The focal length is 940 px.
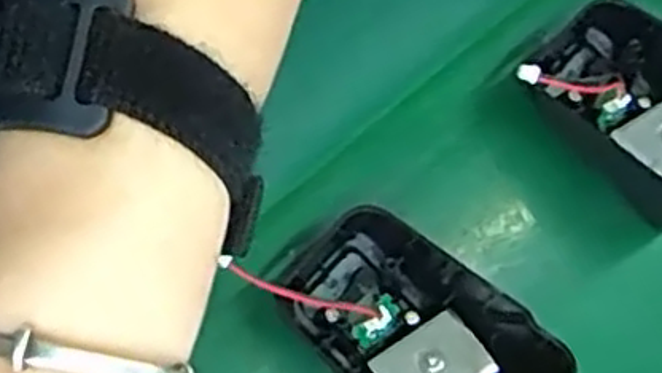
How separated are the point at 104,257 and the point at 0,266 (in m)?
0.02

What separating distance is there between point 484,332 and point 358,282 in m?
0.04

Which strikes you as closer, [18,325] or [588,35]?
[18,325]

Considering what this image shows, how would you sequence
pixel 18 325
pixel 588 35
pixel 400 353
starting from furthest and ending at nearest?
pixel 588 35
pixel 400 353
pixel 18 325

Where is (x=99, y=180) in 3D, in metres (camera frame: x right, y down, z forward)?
(-0.046, -0.001, 0.183)

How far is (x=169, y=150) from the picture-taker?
19.2cm

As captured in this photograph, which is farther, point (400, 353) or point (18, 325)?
point (400, 353)

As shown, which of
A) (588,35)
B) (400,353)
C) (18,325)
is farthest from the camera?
(588,35)

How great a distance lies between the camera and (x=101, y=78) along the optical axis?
185mm

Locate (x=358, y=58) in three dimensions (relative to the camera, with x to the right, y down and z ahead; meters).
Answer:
(0.008, -0.041, 0.301)

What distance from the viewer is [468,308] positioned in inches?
10.34

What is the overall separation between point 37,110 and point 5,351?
0.05 meters

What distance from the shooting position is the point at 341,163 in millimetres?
293

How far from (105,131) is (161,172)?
1.4 centimetres

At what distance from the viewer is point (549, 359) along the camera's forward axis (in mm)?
250

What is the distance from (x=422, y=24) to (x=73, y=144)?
15.1 centimetres

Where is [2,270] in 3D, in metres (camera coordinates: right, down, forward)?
(-0.065, 0.017, 0.178)

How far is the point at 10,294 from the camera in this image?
176 mm

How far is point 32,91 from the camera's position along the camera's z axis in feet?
0.61

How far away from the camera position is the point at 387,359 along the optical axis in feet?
0.84

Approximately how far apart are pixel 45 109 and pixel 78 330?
46 millimetres

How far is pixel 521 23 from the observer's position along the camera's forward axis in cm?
30.9

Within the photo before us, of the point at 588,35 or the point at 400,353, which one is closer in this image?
the point at 400,353
